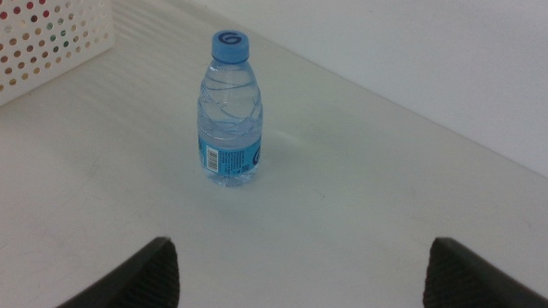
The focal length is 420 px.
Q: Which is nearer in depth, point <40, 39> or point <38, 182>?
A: point <38, 182>
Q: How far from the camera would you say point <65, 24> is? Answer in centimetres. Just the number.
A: 53.0
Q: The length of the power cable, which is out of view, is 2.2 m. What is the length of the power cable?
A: 2.2 m
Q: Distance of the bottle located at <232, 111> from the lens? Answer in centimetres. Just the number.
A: 38.2
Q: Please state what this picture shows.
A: The picture shows a clear plastic bottle with a blue cap and blue label standing on a pale surface, with two dark gripper fingers at the lower edge and part of a perforated white object in the upper left corner.
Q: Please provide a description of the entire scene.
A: A transparent bottle with a blue cap and a blue label stands upright on a plain, pale surface. Part of a white object with rows of small holes is visible in the upper left corner. Two dark gripper fingers extend into view from the bottom of the image.
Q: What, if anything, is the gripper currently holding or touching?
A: The gripper does not appear to be holding or touching anything.
